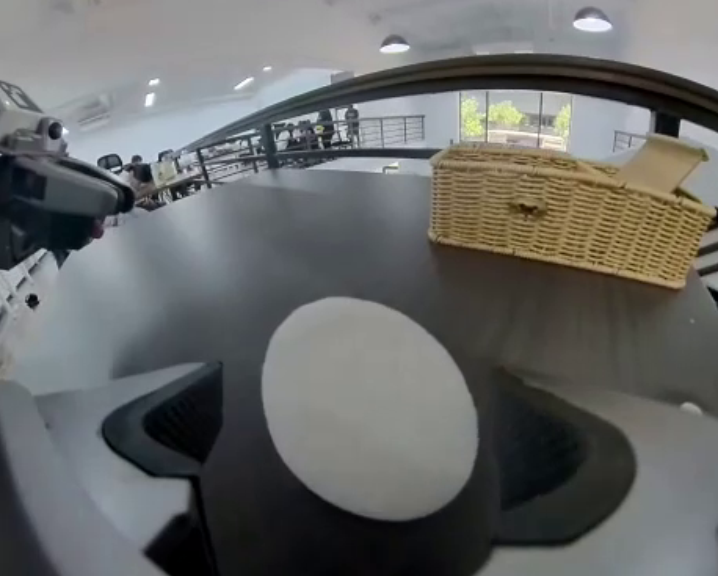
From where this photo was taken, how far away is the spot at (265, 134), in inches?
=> 37.4 in
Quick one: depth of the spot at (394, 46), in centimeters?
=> 267.4 cm
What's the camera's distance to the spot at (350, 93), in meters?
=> 0.609 m
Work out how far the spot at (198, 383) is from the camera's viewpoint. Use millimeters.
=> 63 mm
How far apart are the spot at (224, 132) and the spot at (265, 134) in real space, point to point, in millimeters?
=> 554 mm
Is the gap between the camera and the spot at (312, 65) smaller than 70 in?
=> Nope
